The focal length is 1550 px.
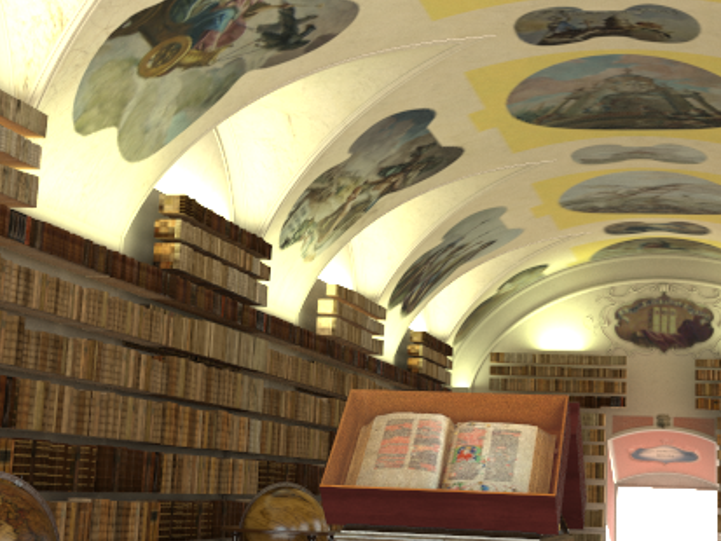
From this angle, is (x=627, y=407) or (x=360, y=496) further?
(x=627, y=407)

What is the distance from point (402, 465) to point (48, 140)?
28.3 feet

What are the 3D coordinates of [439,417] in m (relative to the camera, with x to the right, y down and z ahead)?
(0.44, 0.81, 8.64)

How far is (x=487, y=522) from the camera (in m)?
8.20

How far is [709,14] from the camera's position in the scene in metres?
19.1

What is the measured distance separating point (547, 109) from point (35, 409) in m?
11.8

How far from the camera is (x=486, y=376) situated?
39625 millimetres

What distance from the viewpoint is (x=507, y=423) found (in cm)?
852

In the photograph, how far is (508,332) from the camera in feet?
130

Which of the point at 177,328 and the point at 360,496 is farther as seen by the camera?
the point at 177,328

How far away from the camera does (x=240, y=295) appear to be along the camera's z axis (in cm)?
2133

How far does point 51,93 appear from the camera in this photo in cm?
1545

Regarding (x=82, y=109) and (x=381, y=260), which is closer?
(x=82, y=109)

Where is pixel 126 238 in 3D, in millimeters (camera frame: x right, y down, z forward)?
(-2827, -401, 18879)

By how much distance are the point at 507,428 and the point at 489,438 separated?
0.40 ft

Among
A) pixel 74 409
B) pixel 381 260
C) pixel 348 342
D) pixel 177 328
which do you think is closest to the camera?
pixel 74 409

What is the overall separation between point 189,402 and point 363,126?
4877 mm

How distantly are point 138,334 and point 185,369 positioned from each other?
165 centimetres

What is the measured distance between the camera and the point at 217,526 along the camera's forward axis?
20.4 m

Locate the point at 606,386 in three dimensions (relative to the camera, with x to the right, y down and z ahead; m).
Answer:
(6.04, 2.83, 38.08)

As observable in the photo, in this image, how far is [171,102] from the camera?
17.7m

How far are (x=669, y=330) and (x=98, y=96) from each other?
25010 mm

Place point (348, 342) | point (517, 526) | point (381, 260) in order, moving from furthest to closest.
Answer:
point (381, 260) > point (348, 342) > point (517, 526)
